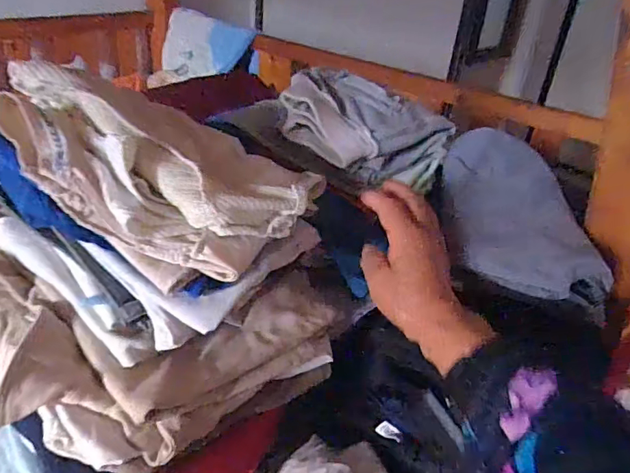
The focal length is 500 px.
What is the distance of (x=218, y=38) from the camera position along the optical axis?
4.907ft

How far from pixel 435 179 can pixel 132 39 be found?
1.36m

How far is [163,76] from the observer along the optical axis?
168.2cm

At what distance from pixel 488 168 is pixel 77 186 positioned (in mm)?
414

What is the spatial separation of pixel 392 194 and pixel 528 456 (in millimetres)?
225

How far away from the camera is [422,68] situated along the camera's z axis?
189.6 cm

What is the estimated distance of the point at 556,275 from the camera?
46.5 centimetres

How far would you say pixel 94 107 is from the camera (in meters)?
0.37

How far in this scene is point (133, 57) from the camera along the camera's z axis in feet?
5.30

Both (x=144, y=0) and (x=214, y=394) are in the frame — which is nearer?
(x=214, y=394)

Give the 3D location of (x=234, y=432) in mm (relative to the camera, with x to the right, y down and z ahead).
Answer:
(-62, 150, 381)

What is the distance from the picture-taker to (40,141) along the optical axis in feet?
1.10

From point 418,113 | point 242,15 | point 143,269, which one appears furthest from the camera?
point 242,15

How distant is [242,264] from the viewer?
33.2cm

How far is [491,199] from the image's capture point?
523 millimetres

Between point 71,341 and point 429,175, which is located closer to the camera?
point 71,341

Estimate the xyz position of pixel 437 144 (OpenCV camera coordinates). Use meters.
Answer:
(0.146, -0.109, 0.591)

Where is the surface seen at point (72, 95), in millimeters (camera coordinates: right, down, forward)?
(-183, -107, 376)

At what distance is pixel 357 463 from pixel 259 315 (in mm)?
201

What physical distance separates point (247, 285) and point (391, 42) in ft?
5.87

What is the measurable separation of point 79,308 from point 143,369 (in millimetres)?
67

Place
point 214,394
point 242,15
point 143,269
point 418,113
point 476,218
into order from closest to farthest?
point 143,269, point 214,394, point 476,218, point 418,113, point 242,15

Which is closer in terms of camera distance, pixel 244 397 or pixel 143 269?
pixel 143 269
